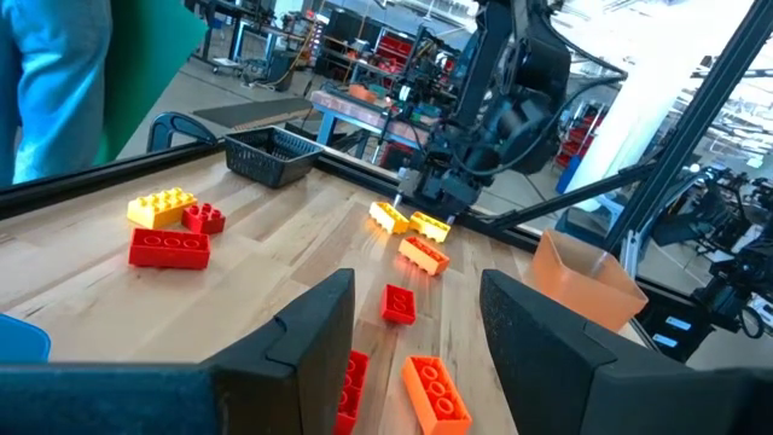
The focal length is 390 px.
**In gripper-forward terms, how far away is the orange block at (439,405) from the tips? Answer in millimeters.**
134

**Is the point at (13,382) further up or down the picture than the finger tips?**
down

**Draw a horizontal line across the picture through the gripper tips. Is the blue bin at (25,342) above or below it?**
below

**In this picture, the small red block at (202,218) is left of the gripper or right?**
left

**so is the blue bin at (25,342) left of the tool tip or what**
yep

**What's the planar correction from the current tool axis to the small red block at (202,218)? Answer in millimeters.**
215 left, then 86 down

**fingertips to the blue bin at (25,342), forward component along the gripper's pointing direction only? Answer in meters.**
0.057

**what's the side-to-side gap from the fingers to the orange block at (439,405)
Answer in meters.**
0.027 right

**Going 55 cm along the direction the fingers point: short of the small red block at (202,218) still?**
nope

